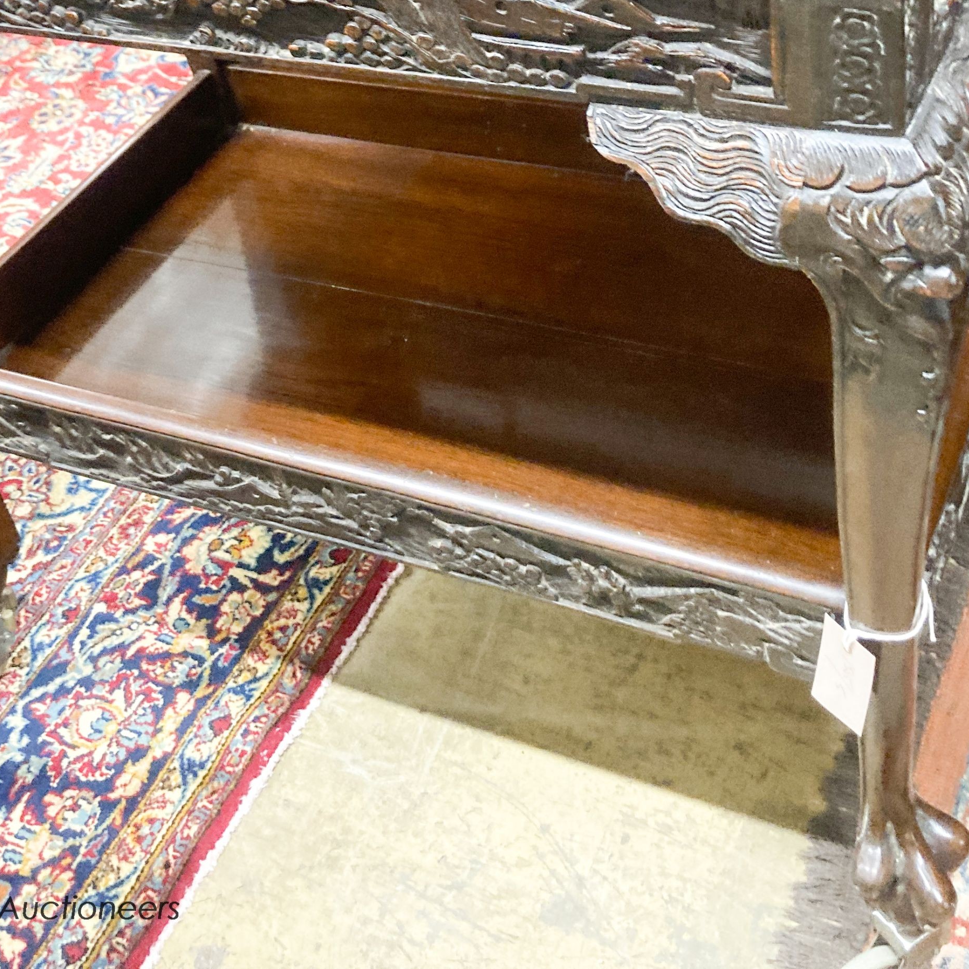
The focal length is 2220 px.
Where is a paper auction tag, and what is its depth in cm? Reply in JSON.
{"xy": [842, 675], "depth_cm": 118.0}
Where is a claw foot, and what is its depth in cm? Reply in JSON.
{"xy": [911, 877], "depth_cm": 125.0}
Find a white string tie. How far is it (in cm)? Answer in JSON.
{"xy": [907, 634], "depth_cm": 114.9}
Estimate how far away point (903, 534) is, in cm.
109.5
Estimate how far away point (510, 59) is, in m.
1.06
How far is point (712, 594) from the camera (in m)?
1.21
